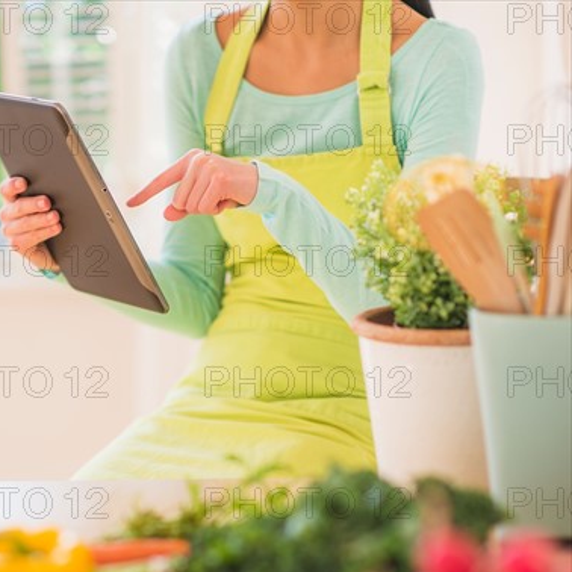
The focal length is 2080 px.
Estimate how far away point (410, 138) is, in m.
2.292
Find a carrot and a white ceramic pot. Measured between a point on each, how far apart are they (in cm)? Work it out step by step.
Carrot: at (136, 550), depth: about 149.9 cm
White ceramic pot: at (421, 401), depth: about 158.5 cm
Gap across the image: about 23.8 cm
Depth gap = 158.5 - 149.9 = 8.6 cm
Total distance = sqrt(gap across the image^2 + depth gap^2) = sqrt(23.8^2 + 8.6^2) = 25.3 cm
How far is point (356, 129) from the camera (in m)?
2.347
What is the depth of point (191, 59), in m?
2.381
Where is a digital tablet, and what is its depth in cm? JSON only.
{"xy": [71, 195], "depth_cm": 197.8}
